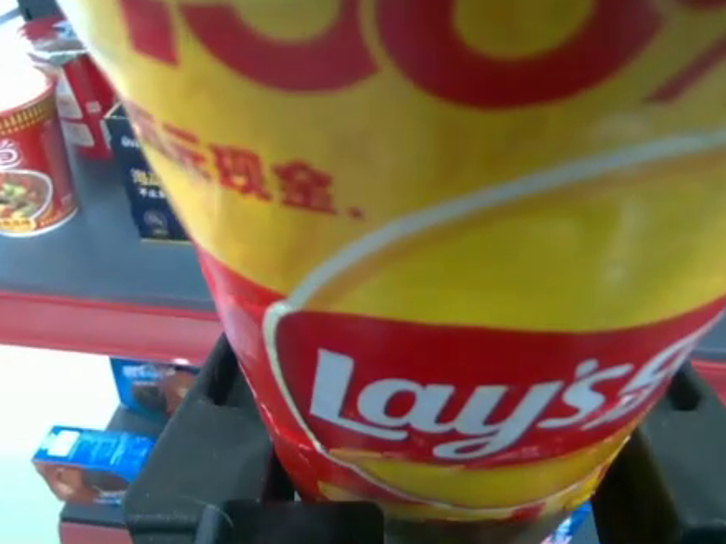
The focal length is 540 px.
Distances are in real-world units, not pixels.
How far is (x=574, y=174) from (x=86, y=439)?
2.379 ft

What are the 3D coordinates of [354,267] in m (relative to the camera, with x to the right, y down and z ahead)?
(-0.001, 0.000, 0.044)

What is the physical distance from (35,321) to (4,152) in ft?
0.372

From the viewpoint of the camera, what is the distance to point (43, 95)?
0.377 metres

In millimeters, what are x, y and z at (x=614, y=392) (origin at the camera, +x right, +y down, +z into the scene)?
(26, 12, 56)

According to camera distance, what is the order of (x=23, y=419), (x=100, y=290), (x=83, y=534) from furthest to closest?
(x=23, y=419) → (x=83, y=534) → (x=100, y=290)

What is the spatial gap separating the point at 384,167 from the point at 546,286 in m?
0.017

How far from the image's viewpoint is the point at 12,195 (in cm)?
39.4

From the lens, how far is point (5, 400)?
1236 millimetres

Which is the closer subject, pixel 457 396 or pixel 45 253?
pixel 457 396

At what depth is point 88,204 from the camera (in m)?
0.449

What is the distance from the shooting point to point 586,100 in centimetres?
3.3

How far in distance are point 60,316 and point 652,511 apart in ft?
1.292

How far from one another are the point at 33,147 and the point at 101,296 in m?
0.110

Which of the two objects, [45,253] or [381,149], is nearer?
[381,149]

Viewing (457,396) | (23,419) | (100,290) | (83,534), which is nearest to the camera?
(457,396)

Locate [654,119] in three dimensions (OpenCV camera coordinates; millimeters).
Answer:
(18, -10, 34)

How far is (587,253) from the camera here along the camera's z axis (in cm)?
4.1

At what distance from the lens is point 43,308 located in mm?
381

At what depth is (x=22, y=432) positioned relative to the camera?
1.190 metres

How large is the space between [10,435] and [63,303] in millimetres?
1014

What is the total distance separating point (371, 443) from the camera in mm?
64

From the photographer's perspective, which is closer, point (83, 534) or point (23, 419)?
point (83, 534)
